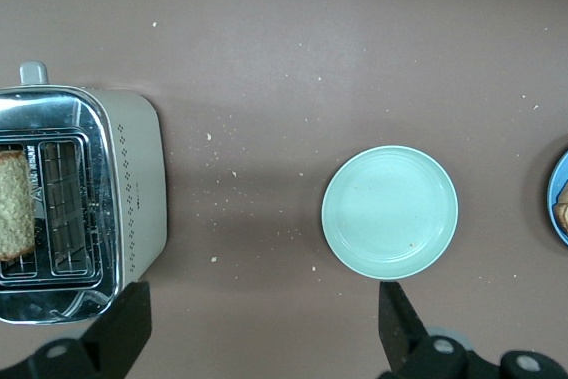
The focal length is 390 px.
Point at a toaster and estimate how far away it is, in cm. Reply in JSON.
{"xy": [90, 143], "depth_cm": 38.3}
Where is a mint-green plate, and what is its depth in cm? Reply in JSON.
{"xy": [390, 203], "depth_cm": 57.5}
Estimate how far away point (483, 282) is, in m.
0.595
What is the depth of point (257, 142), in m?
0.568
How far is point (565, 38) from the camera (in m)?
0.561
